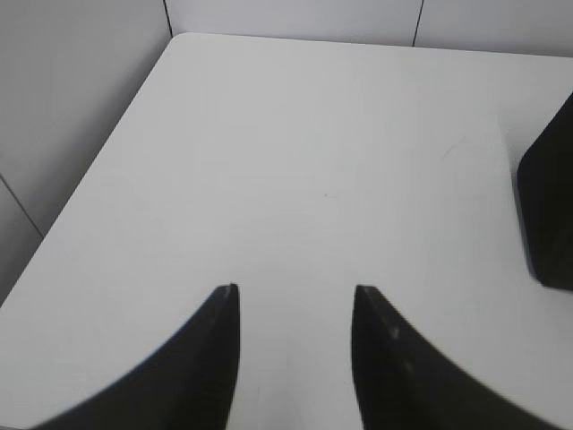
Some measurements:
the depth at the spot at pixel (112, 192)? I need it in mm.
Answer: 489 mm, roughly.
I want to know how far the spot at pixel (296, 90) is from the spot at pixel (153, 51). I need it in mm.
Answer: ~246 mm
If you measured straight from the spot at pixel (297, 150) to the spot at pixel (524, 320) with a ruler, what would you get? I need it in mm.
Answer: Close to 291 mm.
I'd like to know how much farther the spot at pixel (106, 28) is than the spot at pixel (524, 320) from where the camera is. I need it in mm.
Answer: The spot at pixel (106, 28) sits 191 mm further back.
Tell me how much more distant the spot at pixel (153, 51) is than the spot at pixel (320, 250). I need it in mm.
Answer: It's 258 mm deeper.
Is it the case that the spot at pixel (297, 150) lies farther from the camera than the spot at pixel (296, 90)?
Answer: no
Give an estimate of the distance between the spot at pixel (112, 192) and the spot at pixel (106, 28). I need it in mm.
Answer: About 232 mm apart.
